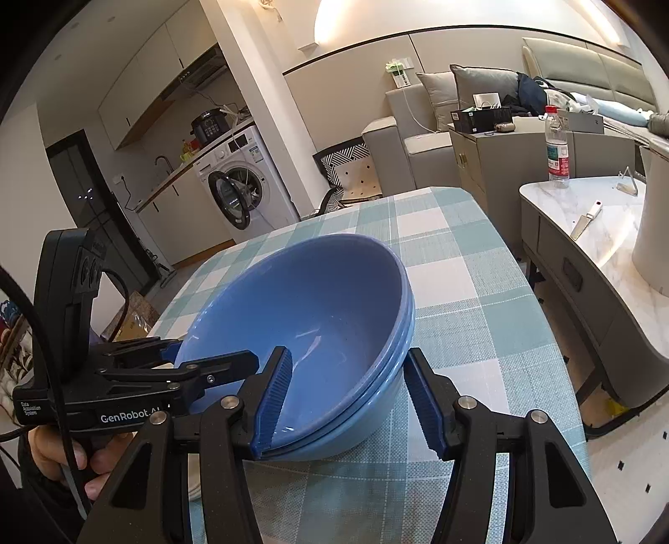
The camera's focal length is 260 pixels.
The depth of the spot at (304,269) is 8.4 inches.
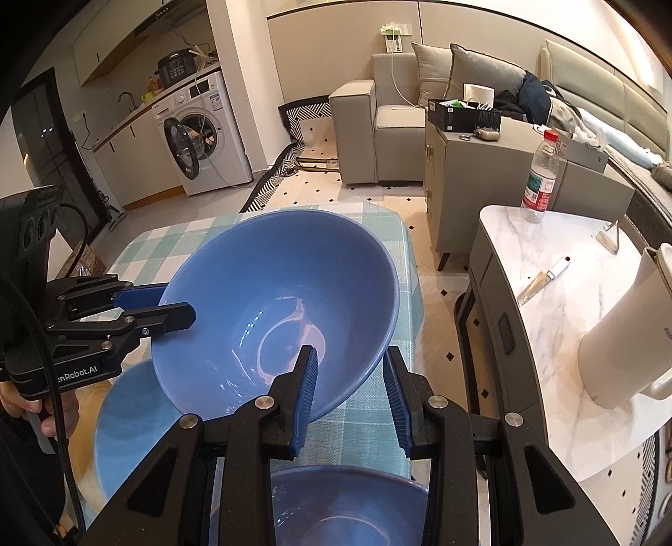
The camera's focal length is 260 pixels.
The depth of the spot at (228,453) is 2.1 inches.
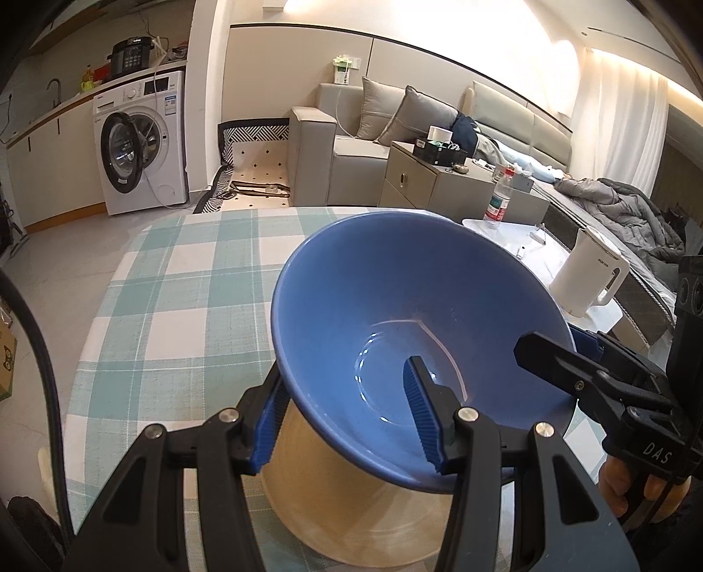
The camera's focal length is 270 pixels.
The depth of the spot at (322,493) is 6.4 inches.
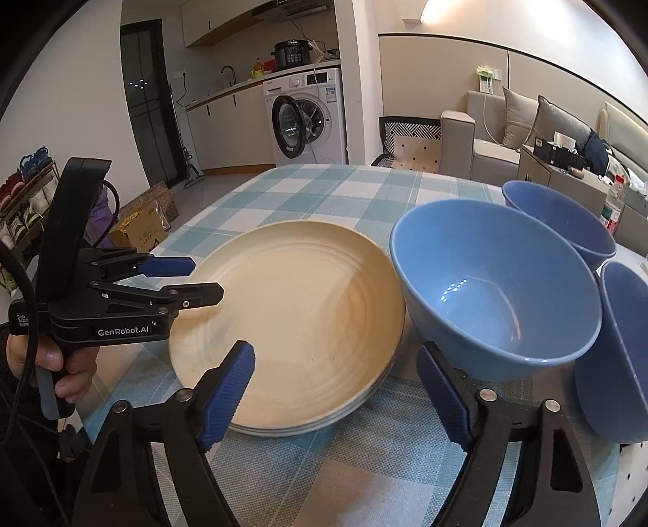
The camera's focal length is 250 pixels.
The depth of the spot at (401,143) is 72.5 inches.
